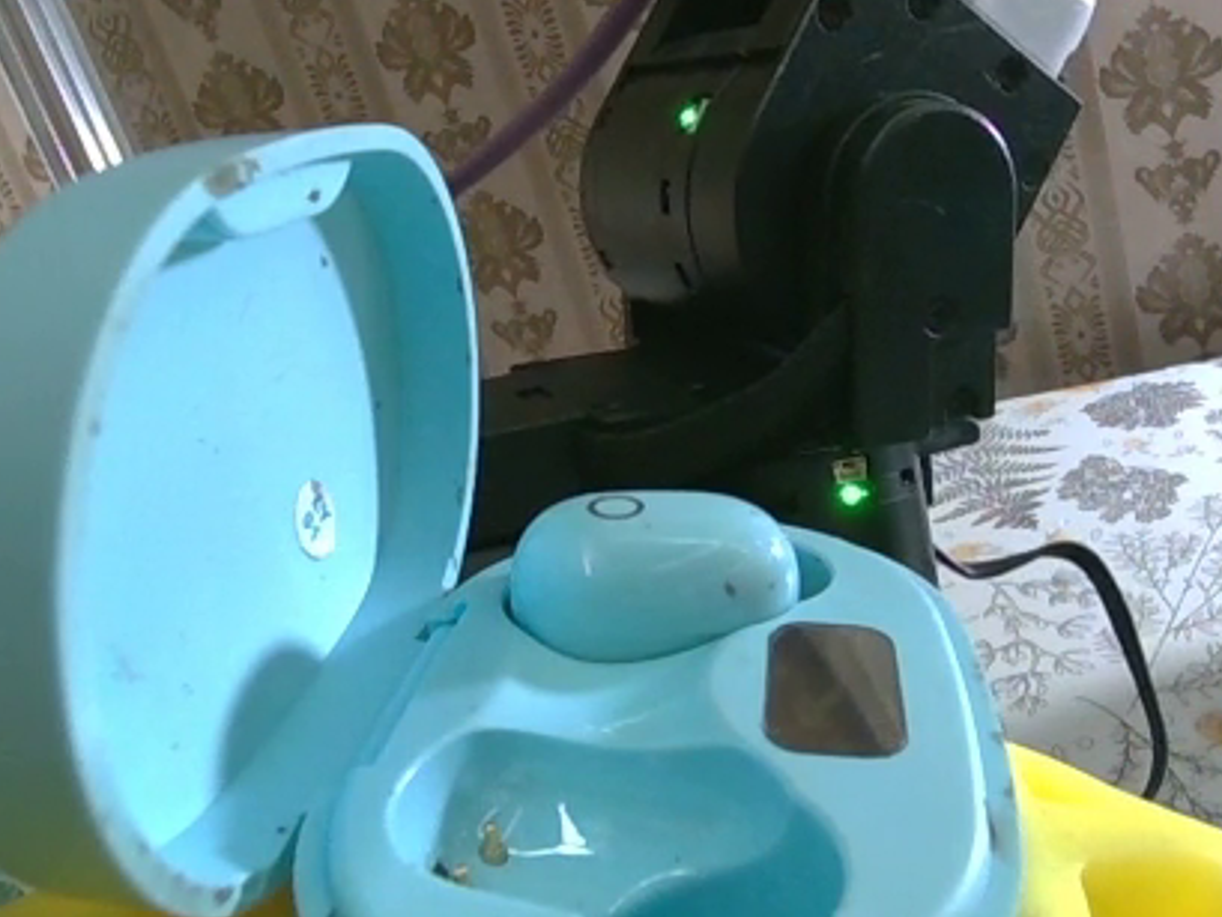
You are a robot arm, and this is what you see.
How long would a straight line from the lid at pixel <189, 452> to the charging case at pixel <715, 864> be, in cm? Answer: Roughly 3.7 centimeters in a straight line.
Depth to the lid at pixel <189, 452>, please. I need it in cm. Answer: Approximately 6.4 centimeters.
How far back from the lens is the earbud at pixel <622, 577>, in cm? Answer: Somewhere near 8.2 centimeters.
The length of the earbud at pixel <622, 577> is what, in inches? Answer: 0.8 inches or so.
